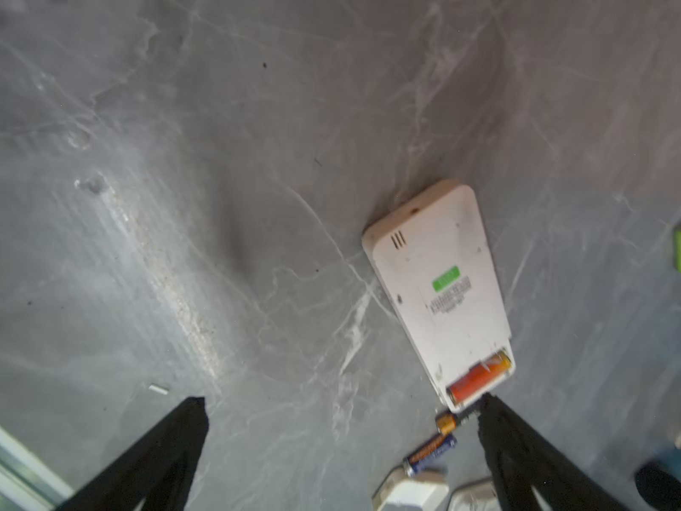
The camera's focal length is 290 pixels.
What is the remaining forward travel for the fingers to reach the orange-red battery located at <491, 368>?
A. 7cm
B. 3cm
A. 7cm
Horizontal alignment with the bright green sticker requires moving which way, left or right?
A. right
B. left
A. right
fingertips to the bright green sticker, forward component along the gripper's axis only?
A. 3cm
B. 6cm
C. 27cm
D. 13cm
B. 6cm
What lateral offset separates the orange-red battery located at <491, 368> from the gripper's fingertips?
A. 10cm to the left
B. 10cm to the right
B. 10cm to the right
